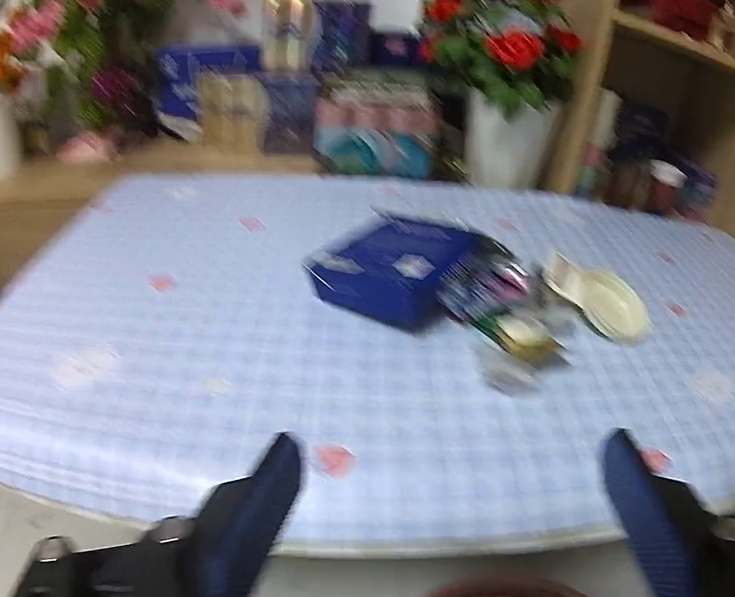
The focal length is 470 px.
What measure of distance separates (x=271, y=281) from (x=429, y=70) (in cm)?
59.8

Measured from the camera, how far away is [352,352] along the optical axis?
403 mm

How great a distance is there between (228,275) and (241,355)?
5.22 inches

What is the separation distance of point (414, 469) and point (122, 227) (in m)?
0.516

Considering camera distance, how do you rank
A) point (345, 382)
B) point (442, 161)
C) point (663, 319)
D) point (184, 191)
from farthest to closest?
point (442, 161)
point (184, 191)
point (663, 319)
point (345, 382)

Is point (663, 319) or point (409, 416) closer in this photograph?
point (409, 416)

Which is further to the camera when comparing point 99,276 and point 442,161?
point 442,161

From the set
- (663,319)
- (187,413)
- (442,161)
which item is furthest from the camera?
(442,161)

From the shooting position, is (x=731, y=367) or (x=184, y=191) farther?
(x=184, y=191)

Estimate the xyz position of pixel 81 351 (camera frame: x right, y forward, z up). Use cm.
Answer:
(-27.4, 37.9, -4.6)

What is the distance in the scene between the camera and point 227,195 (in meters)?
0.676

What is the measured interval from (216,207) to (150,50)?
599 millimetres

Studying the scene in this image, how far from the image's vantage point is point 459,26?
0.636m

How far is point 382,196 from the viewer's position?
0.693 meters

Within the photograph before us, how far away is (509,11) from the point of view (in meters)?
0.579

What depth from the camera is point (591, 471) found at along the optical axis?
0.988ft

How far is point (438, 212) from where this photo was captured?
659mm

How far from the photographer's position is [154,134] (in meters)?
1.007

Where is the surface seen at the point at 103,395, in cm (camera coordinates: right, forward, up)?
(-22.5, 33.9, -7.8)

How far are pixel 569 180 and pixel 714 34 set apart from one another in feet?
1.545

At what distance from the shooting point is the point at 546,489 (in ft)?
0.953

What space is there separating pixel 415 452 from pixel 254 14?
1.037m

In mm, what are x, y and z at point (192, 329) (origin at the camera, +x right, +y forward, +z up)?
(-166, 416, -28)
